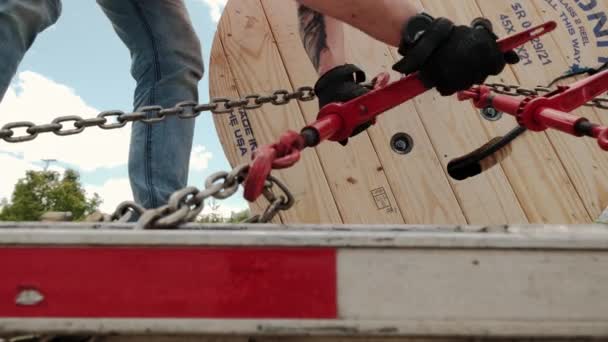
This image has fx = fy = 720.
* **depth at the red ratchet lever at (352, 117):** 46.3 inches
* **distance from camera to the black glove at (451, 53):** 43.4 inches
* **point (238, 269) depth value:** 30.3 inches
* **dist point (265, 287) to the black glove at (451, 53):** 20.6 inches
